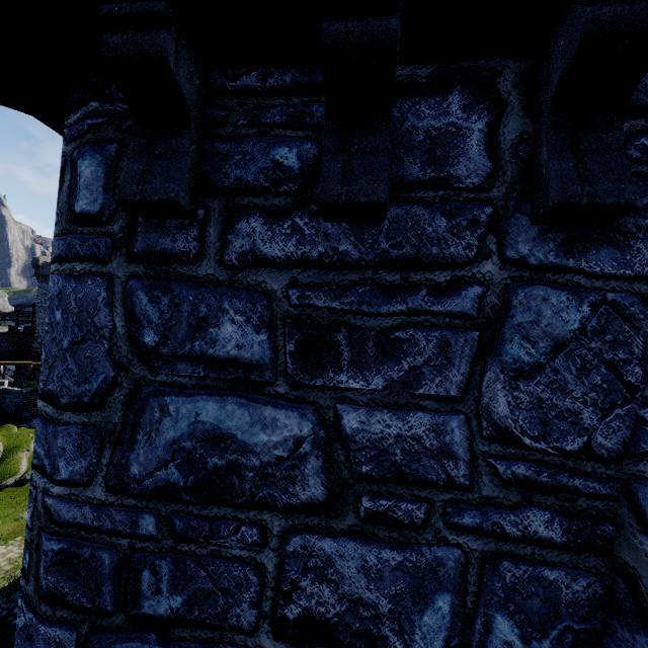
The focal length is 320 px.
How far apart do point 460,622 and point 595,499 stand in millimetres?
835

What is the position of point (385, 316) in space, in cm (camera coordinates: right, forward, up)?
(30, 160, 4)

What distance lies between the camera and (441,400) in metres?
1.55

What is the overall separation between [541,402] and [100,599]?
96.2 inches

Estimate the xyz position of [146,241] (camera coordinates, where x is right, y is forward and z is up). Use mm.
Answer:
(-974, 1775, 452)

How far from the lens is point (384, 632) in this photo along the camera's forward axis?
153 cm

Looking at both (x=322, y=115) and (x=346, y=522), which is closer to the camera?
(x=346, y=522)

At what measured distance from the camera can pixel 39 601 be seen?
1.76 m

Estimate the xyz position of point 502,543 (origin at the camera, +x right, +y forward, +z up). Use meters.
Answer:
(0.82, 1.49, -1.01)

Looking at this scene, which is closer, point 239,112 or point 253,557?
point 253,557

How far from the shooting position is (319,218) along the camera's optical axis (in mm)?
1669

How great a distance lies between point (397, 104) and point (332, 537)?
218cm

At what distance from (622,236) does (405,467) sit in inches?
58.0

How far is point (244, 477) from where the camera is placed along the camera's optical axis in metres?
1.65

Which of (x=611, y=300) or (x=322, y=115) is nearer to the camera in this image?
(x=611, y=300)

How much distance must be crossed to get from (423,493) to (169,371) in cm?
142

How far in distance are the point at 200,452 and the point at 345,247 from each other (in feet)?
4.24

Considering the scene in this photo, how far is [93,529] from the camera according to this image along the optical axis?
1728 mm

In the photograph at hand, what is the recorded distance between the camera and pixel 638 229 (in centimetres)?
149

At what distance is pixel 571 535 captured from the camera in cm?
146

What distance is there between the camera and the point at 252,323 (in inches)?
66.2
